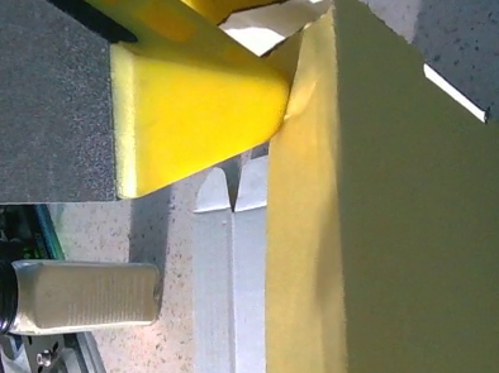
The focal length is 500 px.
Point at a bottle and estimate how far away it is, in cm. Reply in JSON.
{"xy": [20, 297], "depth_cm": 27.6}
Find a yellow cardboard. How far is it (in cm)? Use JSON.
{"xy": [400, 300], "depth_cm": 10.7}
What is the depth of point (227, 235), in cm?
30.3
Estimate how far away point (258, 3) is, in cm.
13.6
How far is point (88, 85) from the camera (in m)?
0.086
